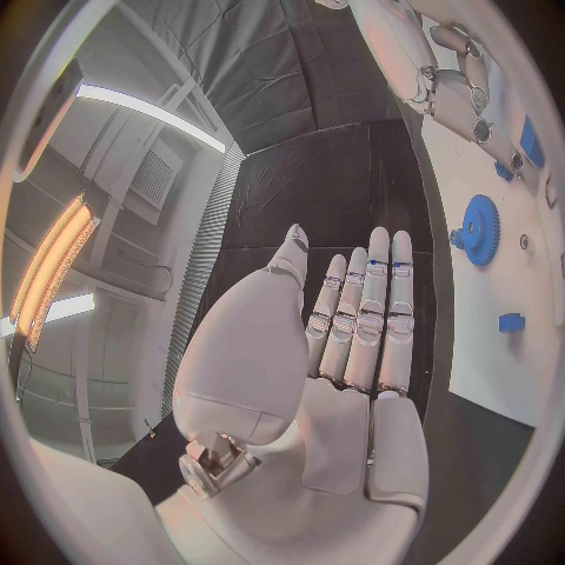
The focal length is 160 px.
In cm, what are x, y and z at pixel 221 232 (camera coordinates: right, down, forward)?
(-52.4, -34.7, 122.4)

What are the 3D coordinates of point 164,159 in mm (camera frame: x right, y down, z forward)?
(-1615, -1341, 1500)

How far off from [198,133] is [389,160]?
178.5 cm

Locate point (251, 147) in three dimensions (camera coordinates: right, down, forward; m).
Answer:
(-0.307, -0.993, 1.214)

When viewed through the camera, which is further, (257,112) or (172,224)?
(172,224)

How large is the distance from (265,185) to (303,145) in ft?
1.24

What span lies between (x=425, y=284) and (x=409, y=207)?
0.30 m

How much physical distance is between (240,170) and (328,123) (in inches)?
32.24

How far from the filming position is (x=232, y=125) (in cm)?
106.6

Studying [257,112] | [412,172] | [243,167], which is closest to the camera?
[412,172]

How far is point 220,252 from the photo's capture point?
43.42 inches

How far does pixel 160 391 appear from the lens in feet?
3.95

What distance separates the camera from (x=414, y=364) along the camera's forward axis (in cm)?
48.0

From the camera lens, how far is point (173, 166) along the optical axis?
165.6 cm

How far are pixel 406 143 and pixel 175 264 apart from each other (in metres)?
2.19

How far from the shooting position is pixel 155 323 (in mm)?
1412

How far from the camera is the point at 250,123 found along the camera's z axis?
1.04m

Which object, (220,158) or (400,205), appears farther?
(220,158)

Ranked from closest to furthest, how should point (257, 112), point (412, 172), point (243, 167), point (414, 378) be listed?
point (414, 378), point (412, 172), point (257, 112), point (243, 167)

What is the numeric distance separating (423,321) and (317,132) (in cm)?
120.5

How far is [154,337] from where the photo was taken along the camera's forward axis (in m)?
1.37

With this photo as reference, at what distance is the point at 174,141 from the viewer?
1.55m

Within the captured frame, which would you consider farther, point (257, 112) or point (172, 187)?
point (172, 187)
